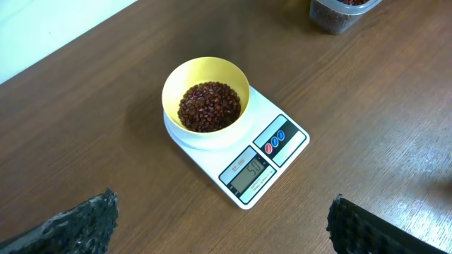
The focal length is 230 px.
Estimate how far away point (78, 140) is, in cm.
37.8
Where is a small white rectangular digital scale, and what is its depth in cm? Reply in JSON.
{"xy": [263, 106], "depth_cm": 36.9}
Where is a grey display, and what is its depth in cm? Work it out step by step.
Pixel: (247, 173)
Edges: (235, 188), (259, 162)
Size in the image = sqrt((259 - 235)**2 + (188 - 162)**2) = 35 px
Actual size ~ 5.2 cm
Distance from the camera = focal length * actual size / size in the image = 230 * 5.2 / 35 = 34.2 cm
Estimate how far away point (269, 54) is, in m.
0.441
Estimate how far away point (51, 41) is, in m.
0.446
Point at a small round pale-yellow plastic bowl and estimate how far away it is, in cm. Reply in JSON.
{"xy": [171, 92], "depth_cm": 32.7}
